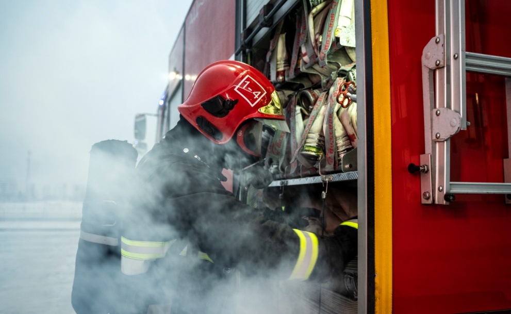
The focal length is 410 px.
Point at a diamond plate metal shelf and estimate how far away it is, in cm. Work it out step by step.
Location: (318, 179)
Endpoints: (268, 186), (358, 175)
Apparent size = sqrt((358 - 268)^2 + (186 - 175)^2) = 91 px
Real size: about 30.3 cm
Depth = focal length * real size / apparent size = 410 * 30.3 / 91 = 136.5 cm
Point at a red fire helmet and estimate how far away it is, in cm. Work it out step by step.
Location: (231, 101)
Endpoints: (177, 106), (278, 99)
Apparent size = sqrt((278 - 177)^2 + (106 - 99)^2) = 101 px
Real size: about 34.8 cm
Depth = focal length * real size / apparent size = 410 * 34.8 / 101 = 141.3 cm
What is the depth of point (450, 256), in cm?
96.6
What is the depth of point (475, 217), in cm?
98.5
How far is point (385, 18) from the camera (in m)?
0.98
